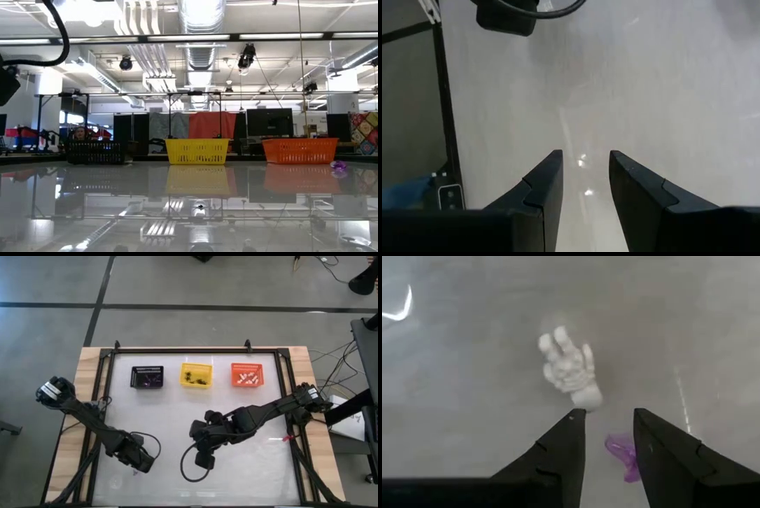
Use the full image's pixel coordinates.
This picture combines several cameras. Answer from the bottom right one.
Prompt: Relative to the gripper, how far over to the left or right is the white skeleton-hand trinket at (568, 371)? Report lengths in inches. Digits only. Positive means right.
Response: -0.6

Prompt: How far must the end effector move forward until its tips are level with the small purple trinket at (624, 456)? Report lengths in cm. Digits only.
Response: 2.3

